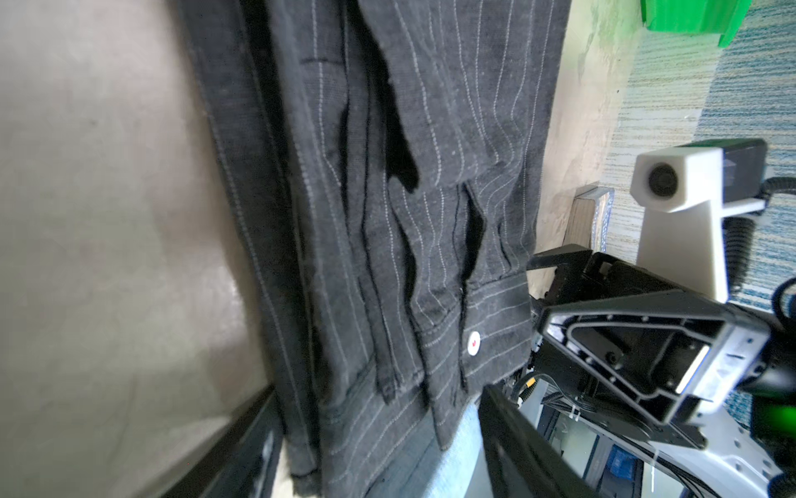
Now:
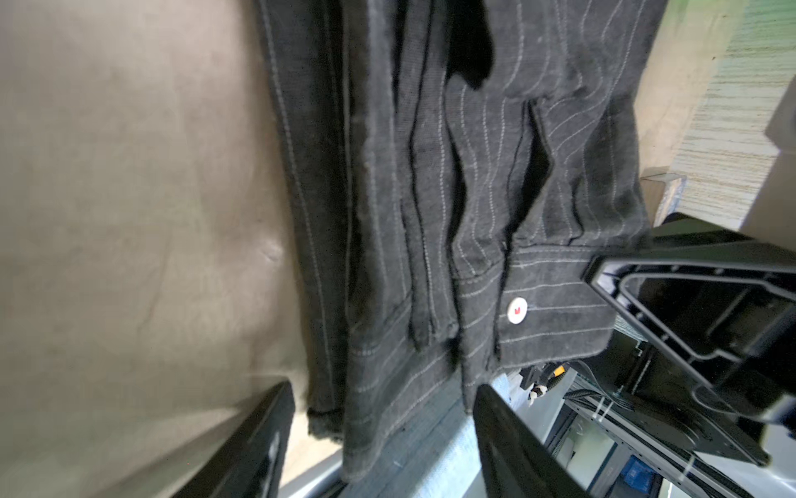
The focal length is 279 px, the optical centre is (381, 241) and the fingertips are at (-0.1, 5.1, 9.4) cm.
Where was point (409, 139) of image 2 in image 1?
[361, 227]
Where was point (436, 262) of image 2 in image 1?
[396, 322]
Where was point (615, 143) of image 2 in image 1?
[527, 192]
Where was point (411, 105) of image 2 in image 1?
[359, 202]
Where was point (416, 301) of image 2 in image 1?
[379, 361]
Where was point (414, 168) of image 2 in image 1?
[368, 249]
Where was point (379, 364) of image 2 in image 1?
[348, 426]
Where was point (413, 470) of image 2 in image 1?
out of view
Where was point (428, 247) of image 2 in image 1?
[386, 313]
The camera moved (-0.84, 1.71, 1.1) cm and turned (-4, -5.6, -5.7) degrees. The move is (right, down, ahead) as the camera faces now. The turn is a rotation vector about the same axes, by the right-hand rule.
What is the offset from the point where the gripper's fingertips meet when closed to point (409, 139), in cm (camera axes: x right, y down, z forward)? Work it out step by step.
In image 1: (361, 227)
Lens distortion: small, but non-square pixels can throw off triangulation
Depth by eye ≈ 8.0 cm
Right of the camera ≈ 0.8 cm
Down from the camera ≈ -2.7 cm
Offset = (right, down, depth) − fingertips = (0.8, -2.7, 8.0) − (-0.1, 5.1, 9.4) = (0.9, -7.8, -1.4) cm
Between the fingers? no
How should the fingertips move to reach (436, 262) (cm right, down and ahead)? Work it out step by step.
In image 1: (396, 322)
Lens distortion: small
With the camera's turn undone = (396, 322) rotated by (4, 5.6, 5.7) degrees = (416, 304)
Parallax in y = 304 − 262 = 42 px
Pixels from centre = 304 − 241 = 63 px
Depth = (focal length × move down − pixels from centre × move ahead) ÷ parallax = (279 × 1.71 − 63 × 1.1) ÷ 42 = (477.09 − 69.3) ÷ 42 = 407.79 ÷ 42 = 9.7 cm
Right of the camera = (x − centre x) × depth ÷ focal length = (436 − 381) × 9.7 ÷ 279 = 1.9 cm
Down from the camera = (y − centre y) × depth ÷ focal length = (262 − 241) × 9.7 ÷ 279 = 0.7 cm
Offset = (right, down, depth) − fingertips = (1.9, 0.7, 9.7) − (-0.1, 5.1, 9.4) = (2.0, -4.4, 0.3) cm
Between the fingers? no
